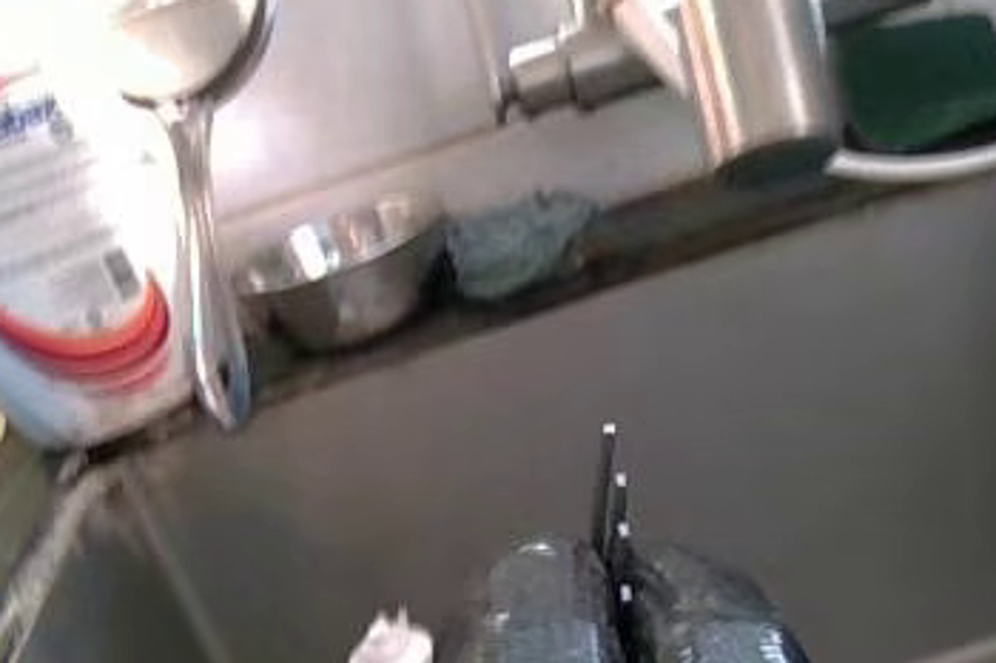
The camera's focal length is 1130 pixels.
width check, the small steel bowl at pixel (342, 280) vs 0.04 m: is it wider
(yes/no) -> Yes.
what's the real distance the small steel bowl at pixel (342, 280) to the white cap at pixel (391, 658)
Answer in meters. Roughly is fine. Reply in plain English. -> As the crow flies, the small steel bowl at pixel (342, 280) to the white cap at pixel (391, 658) is 0.14 m.
